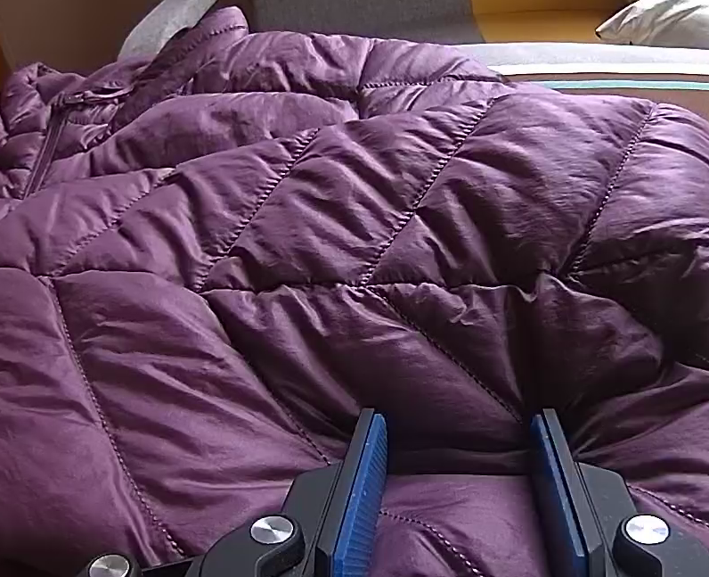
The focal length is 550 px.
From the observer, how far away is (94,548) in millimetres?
106

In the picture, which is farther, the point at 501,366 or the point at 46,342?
the point at 46,342

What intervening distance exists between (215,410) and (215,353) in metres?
0.01

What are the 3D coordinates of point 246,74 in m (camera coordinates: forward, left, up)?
(0.244, 0.055, 0.100)

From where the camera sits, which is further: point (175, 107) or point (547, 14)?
point (547, 14)

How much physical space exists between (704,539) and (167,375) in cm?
13.0

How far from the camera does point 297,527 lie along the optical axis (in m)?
0.08

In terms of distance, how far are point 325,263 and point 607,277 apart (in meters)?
0.07

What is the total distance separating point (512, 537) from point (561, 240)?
73 mm

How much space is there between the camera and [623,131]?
0.15 meters

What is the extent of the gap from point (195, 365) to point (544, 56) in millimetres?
248

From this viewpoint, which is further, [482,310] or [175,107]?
[175,107]

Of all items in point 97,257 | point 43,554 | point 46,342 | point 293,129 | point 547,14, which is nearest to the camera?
point 43,554

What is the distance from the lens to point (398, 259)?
14.0 cm

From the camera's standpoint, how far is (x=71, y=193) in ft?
0.66

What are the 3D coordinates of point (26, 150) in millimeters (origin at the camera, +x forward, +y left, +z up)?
(245, 178, 71)

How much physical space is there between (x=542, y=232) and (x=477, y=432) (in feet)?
0.17

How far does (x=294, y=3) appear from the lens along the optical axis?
0.88m

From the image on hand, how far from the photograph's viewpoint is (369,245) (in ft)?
0.48

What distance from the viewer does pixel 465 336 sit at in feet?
0.41

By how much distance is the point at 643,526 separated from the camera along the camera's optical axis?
7.1 centimetres

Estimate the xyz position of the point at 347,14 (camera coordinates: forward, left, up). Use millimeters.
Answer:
(878, 29, 478)

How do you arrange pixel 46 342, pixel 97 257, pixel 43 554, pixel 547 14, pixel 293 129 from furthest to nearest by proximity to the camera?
pixel 547 14 → pixel 293 129 → pixel 97 257 → pixel 46 342 → pixel 43 554
